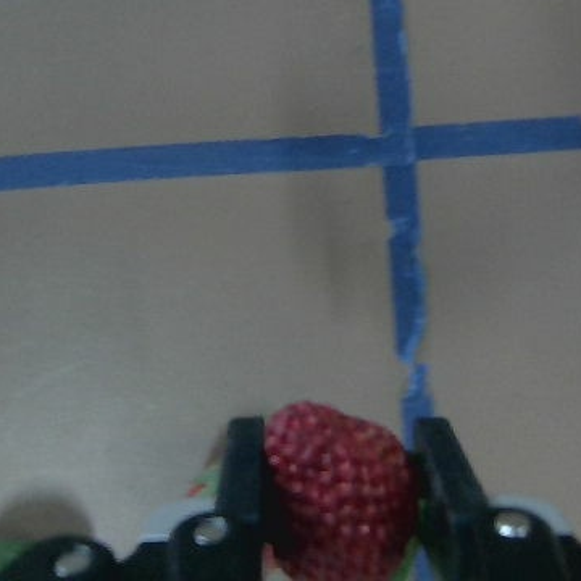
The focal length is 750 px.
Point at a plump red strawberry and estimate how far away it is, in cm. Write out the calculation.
Position in the image: (346, 515)
Opposite edges: (276, 491), (417, 491)
Size in the image = 417 - 276 = 141 px
Actual size ≈ 2.7 cm
Depth = focal length * actual size / size in the image = 750 * 2.7 / 141 = 14.4 cm
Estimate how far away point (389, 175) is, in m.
0.22
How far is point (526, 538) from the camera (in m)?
0.11
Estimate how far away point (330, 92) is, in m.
0.22
